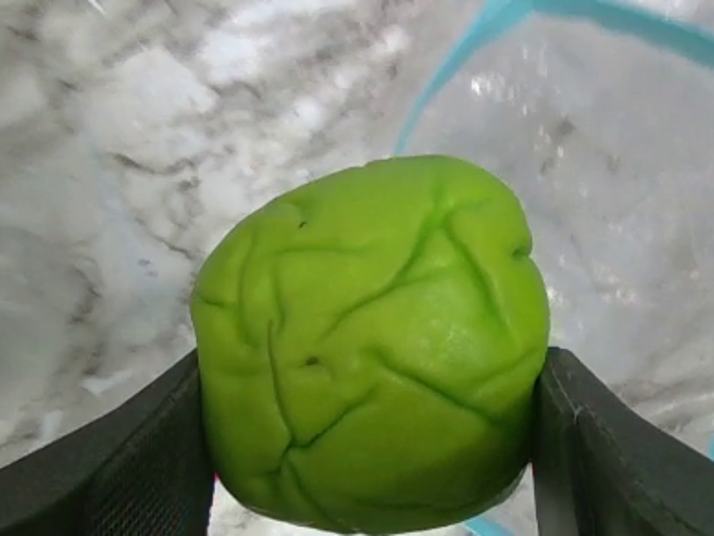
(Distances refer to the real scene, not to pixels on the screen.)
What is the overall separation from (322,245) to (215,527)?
20.4 centimetres

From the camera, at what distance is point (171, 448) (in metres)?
0.109

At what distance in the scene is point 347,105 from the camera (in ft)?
0.921

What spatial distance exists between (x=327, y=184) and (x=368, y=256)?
0.058 feet

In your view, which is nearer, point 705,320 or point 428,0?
point 428,0

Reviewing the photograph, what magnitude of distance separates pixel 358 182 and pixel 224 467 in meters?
0.050

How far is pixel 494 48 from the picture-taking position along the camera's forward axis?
0.933 feet

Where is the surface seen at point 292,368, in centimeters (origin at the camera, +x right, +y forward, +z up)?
(-0.9, 12.0, -1.5)

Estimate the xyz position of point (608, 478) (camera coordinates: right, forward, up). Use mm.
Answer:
(28, 86, -23)

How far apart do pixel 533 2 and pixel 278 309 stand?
205 millimetres

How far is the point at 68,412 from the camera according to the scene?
0.929ft

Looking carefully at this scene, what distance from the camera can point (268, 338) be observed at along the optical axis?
12.2 cm

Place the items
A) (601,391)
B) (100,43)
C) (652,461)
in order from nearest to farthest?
(652,461)
(601,391)
(100,43)

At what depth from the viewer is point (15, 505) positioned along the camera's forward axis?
0.080 meters

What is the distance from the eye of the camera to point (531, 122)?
29.0 centimetres

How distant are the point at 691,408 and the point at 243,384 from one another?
25.0cm

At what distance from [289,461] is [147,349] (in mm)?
174

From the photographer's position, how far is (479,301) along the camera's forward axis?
122mm

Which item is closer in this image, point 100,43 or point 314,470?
point 314,470

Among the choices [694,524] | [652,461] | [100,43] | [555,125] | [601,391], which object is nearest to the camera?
[694,524]

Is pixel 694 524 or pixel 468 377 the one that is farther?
pixel 468 377

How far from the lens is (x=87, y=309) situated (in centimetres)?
27.9

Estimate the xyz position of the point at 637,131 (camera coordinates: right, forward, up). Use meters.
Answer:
(0.108, 0.296, 0.052)
